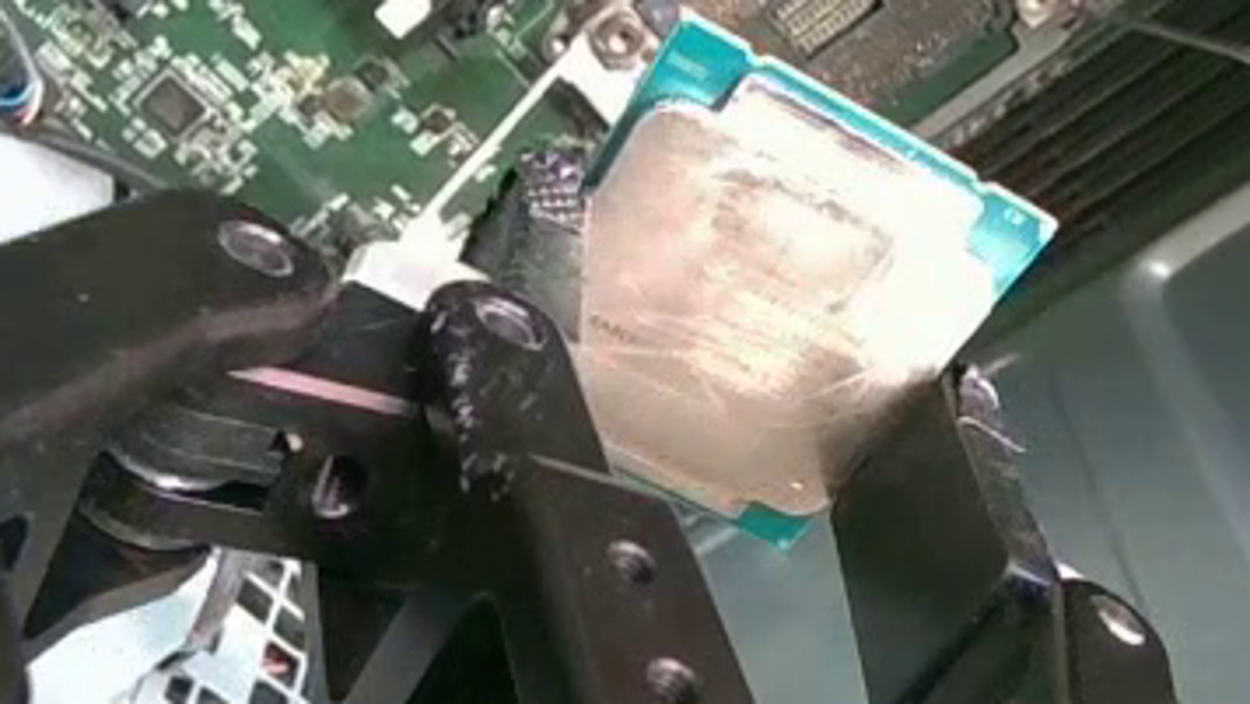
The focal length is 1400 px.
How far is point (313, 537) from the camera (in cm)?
10.7
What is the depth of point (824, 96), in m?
0.136
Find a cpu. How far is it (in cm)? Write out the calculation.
Location: (796, 271)
Opposite edges: (582, 195), (913, 383)
Apparent size = √((913 - 582)² + (383 - 195)²) = 381 px
Real size ≈ 4.1 cm
Distance from the camera = focal length · real size / apparent size = 1400 · 4.1 / 381 = 15.1 cm
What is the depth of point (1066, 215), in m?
0.309
